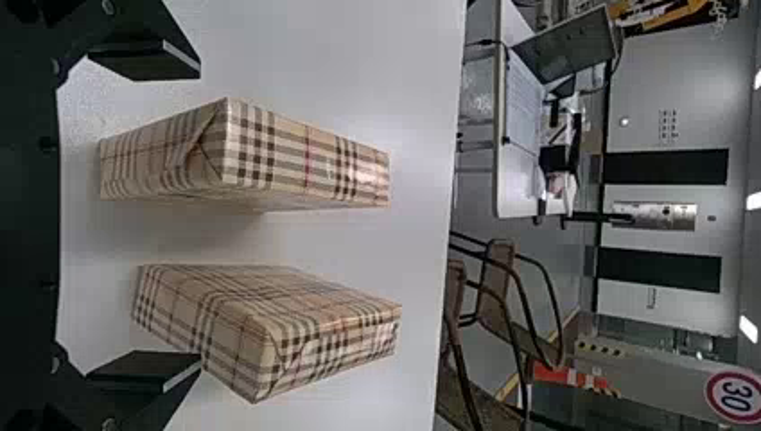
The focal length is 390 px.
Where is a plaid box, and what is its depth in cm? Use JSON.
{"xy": [280, 327], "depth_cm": 15.5}
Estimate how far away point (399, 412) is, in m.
0.446
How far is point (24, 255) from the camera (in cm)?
8.5
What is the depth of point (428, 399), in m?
0.503
